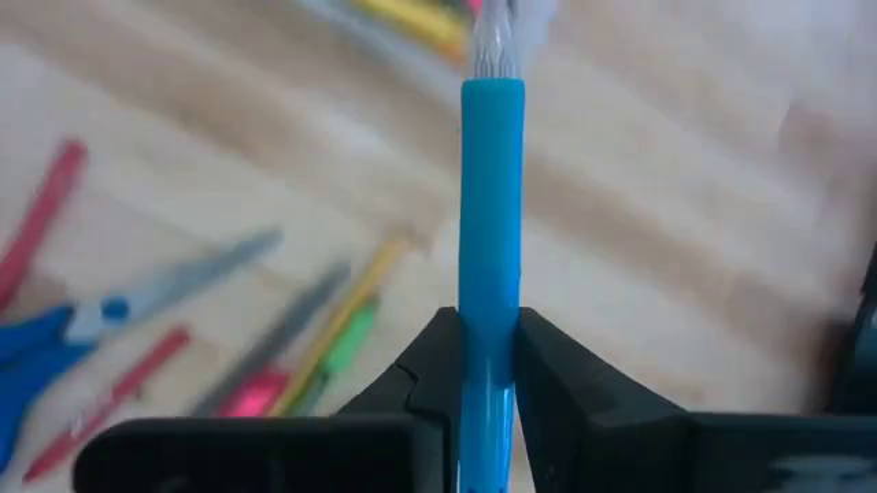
**Question:** To focus on the blue marker at pixel column 491, row 95 instead of the yellow pencil at pixel column 393, row 247, should a photographer set the lens farther or nearer?
**Answer:** Nearer.

**Question:** Would it be correct to say the blue marker at pixel column 491, row 95 sits farther from the lens than the green pen at pixel column 339, row 356?
**Answer:** No.

**Question:** Reading the image from its right edge, does the green pen at pixel column 339, row 356 come later than the blue marker at pixel column 491, row 95?
**Answer:** Yes.

**Question:** In pixel coordinates where y counts downward from the top row, which of the blue marker at pixel column 491, row 95 or the yellow pencil at pixel column 393, row 247 has the smaller y value?
**Answer:** The blue marker.

**Question:** After swapping the green pen at pixel column 339, row 356 with the blue marker at pixel column 491, row 95, is the blue marker at pixel column 491, row 95 on the left or right side of the green pen at pixel column 339, row 356, as seen by the camera?
**Answer:** Left.

